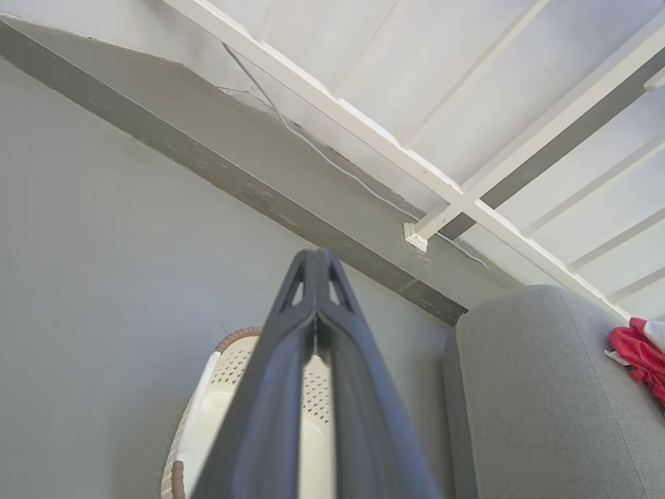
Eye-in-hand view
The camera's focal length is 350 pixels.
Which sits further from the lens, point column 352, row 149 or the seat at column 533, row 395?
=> point column 352, row 149
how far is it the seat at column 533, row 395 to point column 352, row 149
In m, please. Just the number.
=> 0.769
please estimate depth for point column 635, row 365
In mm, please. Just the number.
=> 540
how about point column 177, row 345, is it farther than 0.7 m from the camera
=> no
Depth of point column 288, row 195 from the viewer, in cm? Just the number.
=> 76.4
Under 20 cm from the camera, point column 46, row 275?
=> no
